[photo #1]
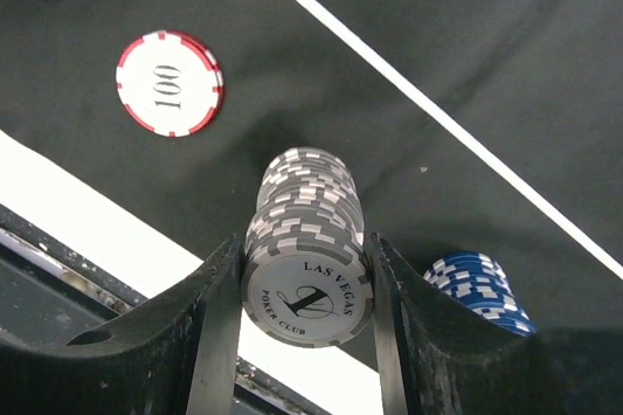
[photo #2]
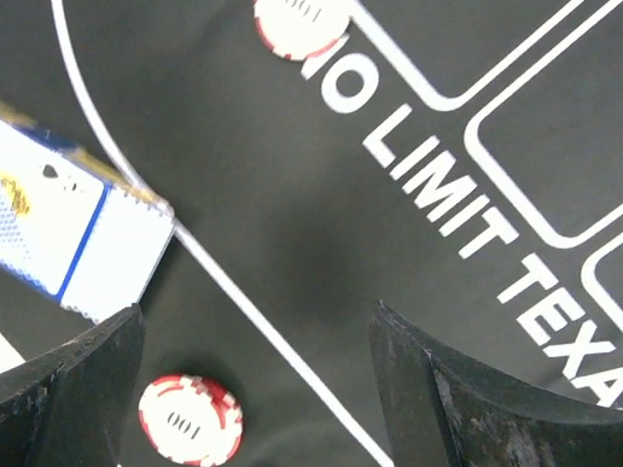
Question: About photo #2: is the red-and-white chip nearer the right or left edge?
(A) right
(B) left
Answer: B

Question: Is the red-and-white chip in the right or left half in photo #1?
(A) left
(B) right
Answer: A

